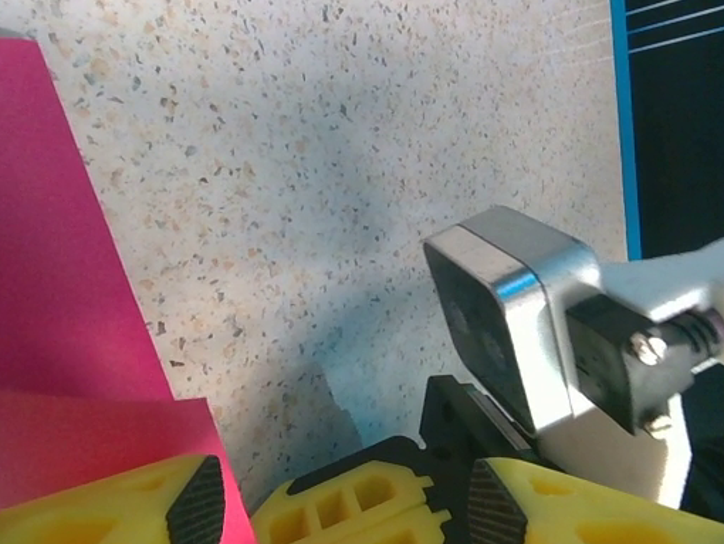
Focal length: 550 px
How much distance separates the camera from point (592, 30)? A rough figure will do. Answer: Approximately 44 cm.
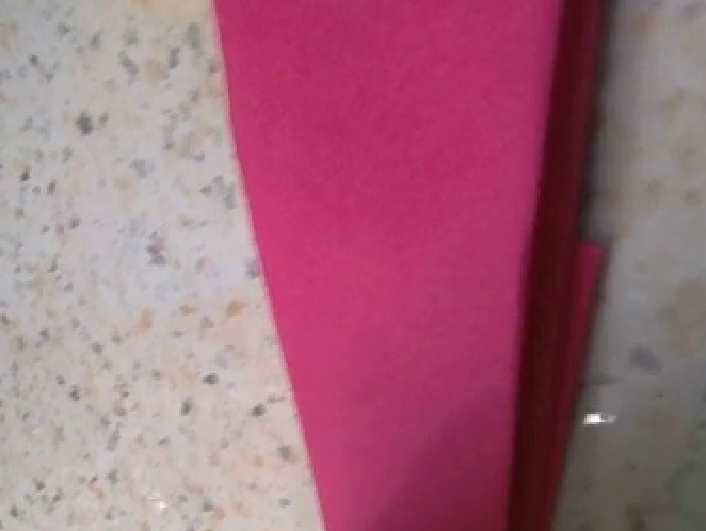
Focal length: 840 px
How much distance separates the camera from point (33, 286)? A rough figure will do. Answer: Approximately 15 cm.
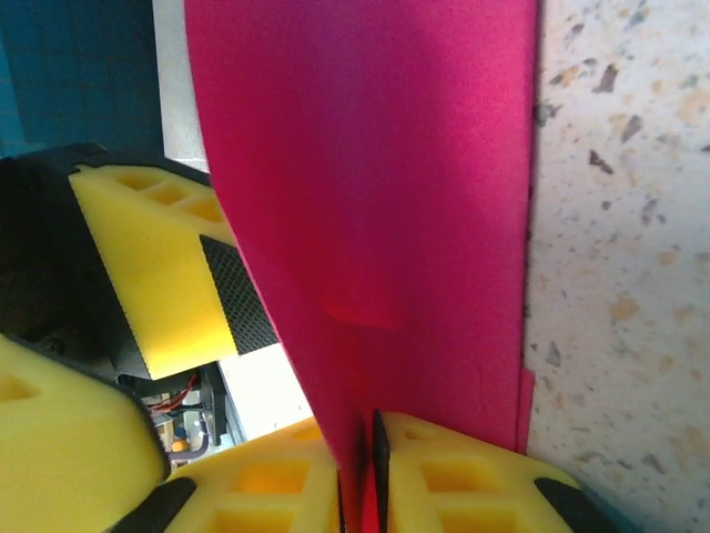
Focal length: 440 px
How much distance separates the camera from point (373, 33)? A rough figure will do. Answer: Approximately 8 cm.
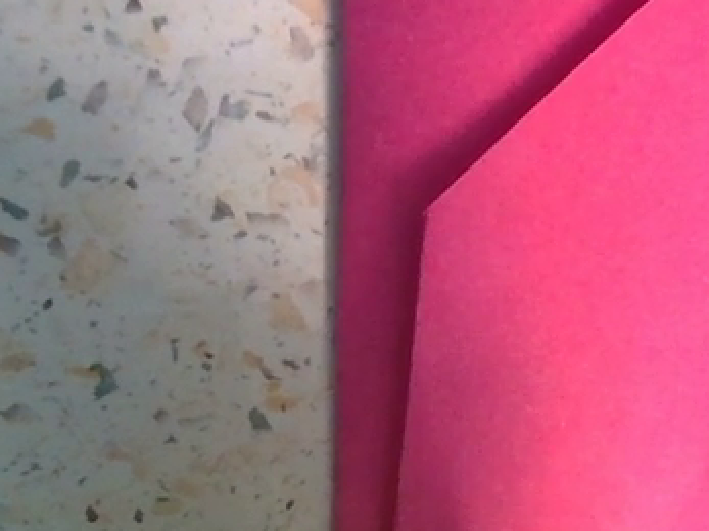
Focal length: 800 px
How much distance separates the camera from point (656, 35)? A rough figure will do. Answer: Approximately 10 cm.
